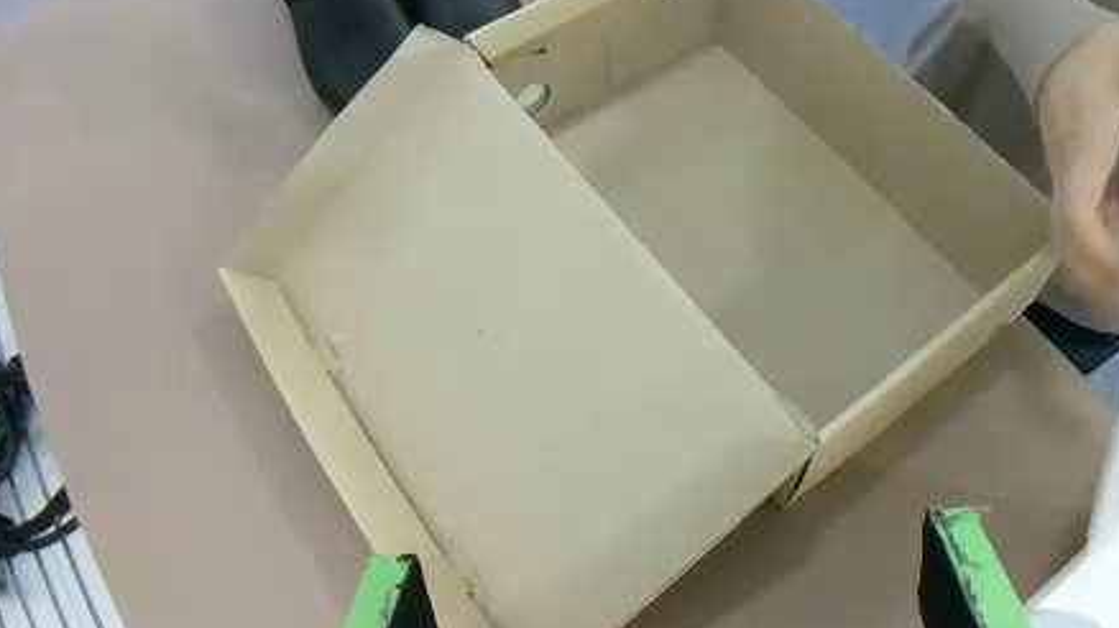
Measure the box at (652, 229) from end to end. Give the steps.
Physical span ≈ 42.2 cm
Endpoints: (330, 476), (880, 56)
Span in the image = √((880 - 330)² + (476 - 56)²) = 692 px
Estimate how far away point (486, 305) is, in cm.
50.2
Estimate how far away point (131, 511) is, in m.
0.497
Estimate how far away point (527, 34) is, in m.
0.581
